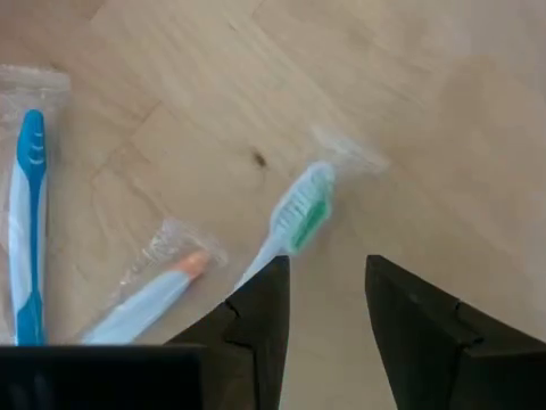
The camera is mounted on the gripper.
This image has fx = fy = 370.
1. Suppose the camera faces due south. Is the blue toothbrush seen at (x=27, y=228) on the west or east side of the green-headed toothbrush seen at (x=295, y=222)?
east
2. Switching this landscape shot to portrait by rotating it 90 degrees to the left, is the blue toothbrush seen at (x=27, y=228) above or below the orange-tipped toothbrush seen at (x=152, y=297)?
below
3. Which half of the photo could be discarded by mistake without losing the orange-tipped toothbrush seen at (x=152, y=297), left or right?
right
